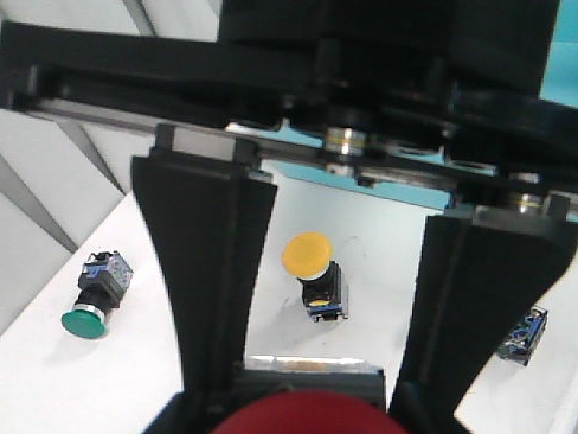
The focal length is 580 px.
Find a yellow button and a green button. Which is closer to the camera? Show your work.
Yellow button: at (307, 255), depth ≈ 40.9 cm
Green button: at (81, 323), depth ≈ 49.3 cm
Depths: 40.9 < 49.3
Closer: yellow button
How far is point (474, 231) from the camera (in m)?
0.110
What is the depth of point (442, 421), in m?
0.089
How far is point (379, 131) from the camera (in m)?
0.109
